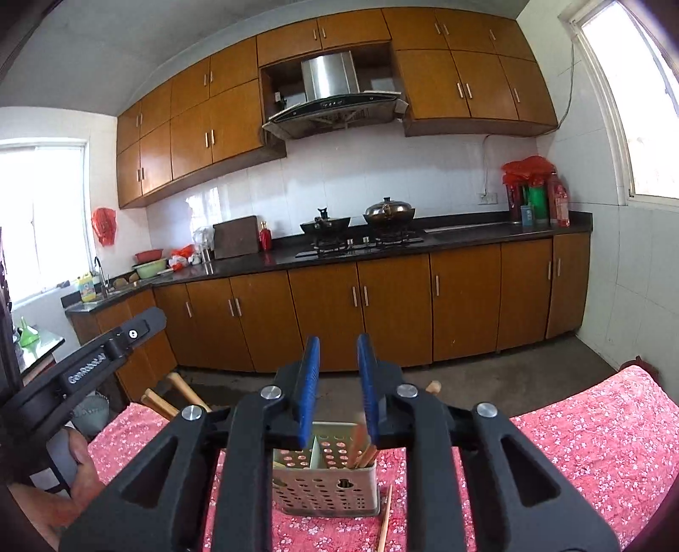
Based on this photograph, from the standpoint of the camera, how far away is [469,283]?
4.234 feet

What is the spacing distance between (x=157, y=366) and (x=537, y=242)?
2675 millimetres

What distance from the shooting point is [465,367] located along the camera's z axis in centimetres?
140.3

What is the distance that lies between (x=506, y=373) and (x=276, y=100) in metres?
2.406

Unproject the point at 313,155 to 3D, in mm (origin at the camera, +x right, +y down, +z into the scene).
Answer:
(-191, -894, 1796)

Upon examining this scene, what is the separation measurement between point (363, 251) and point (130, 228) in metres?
2.249

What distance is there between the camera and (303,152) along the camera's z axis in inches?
70.85

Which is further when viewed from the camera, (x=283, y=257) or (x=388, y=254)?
(x=283, y=257)

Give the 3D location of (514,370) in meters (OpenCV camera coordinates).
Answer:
(1.036, 0.563, 1.225)

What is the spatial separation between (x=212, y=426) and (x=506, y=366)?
5.524 ft

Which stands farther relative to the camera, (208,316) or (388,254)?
(208,316)

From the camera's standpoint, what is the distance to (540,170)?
132.0cm

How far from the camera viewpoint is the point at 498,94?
115.0 centimetres

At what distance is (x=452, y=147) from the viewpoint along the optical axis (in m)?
1.631

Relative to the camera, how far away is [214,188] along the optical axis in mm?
1974

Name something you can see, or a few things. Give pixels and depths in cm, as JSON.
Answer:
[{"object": "holder", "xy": [327, 480], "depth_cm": 19.9}]

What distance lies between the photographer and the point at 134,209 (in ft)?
6.449

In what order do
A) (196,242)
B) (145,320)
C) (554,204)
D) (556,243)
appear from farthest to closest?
(196,242) > (554,204) > (556,243) > (145,320)
